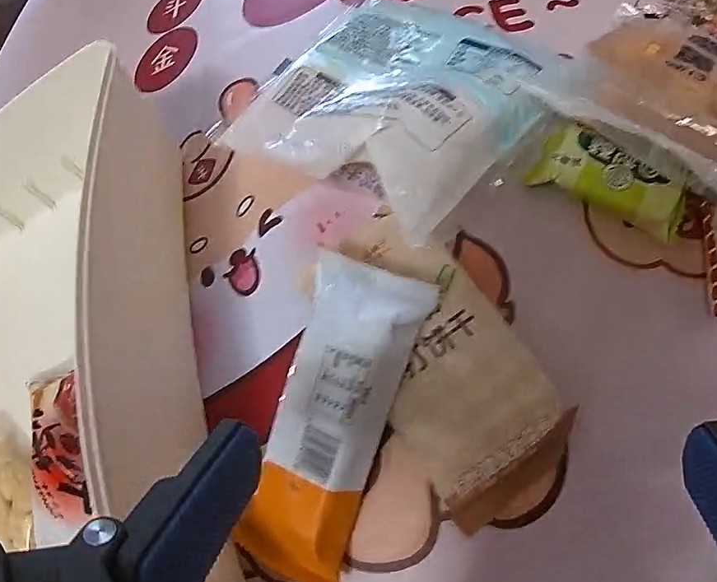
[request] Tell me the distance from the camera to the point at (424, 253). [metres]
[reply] 0.200
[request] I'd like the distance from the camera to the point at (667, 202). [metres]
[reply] 0.175
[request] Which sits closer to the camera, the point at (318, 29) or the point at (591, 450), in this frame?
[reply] point at (591, 450)
